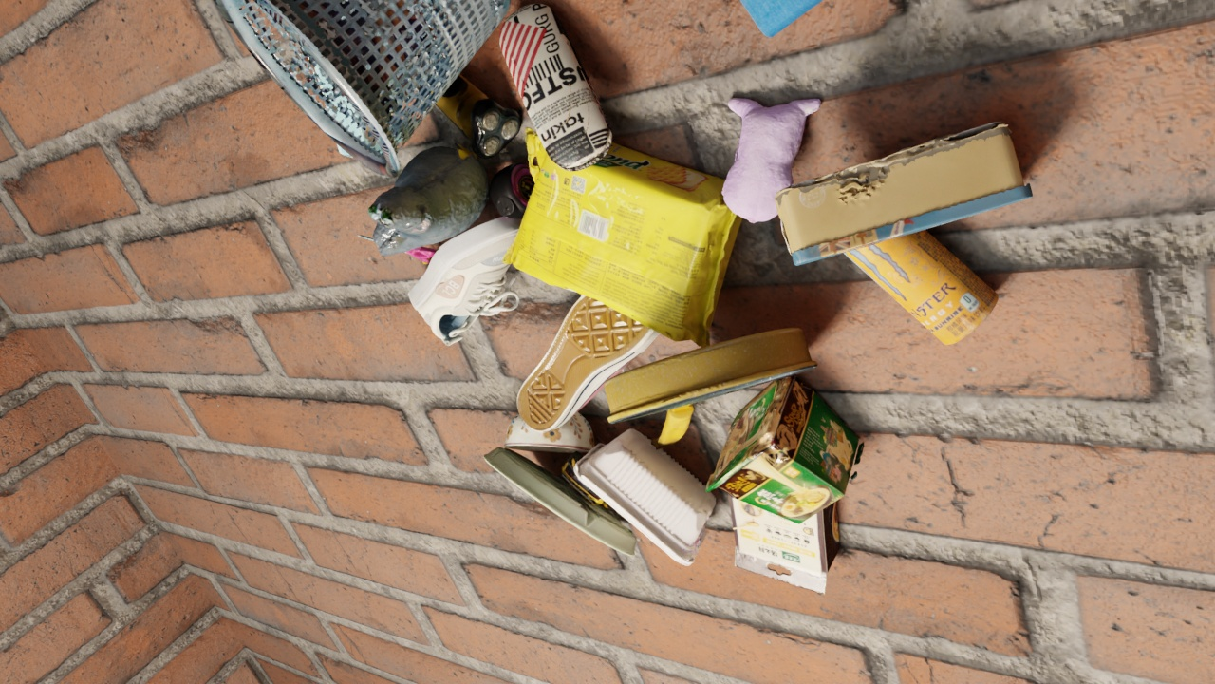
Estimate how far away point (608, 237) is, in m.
0.811
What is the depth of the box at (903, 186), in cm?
64.5
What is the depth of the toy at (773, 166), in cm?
74.0
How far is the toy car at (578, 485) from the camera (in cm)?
109.2
